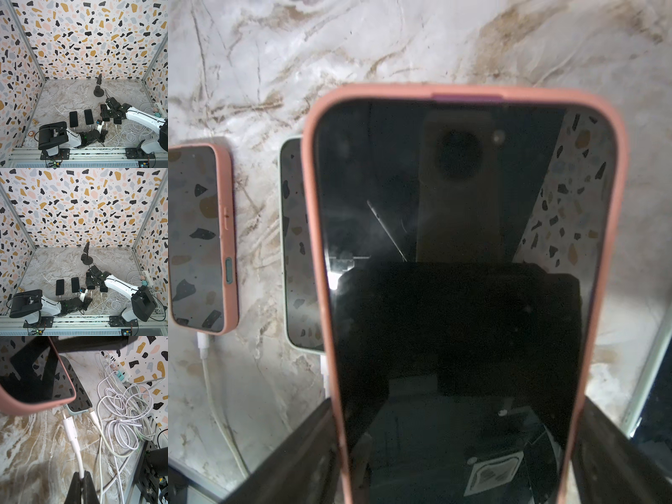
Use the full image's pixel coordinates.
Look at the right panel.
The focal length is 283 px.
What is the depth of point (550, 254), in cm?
7.4
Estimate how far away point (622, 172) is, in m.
0.068
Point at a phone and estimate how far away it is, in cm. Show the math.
Pixel: (461, 261)
Edge pixels: (316, 293), (602, 293)
Size in pixels = 602 - 316 = 286 px
Real size: about 7.7 cm
Distance from the camera = focal length * real size / size in pixels = 283 * 7.7 / 286 = 7.6 cm
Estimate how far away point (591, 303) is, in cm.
7.7
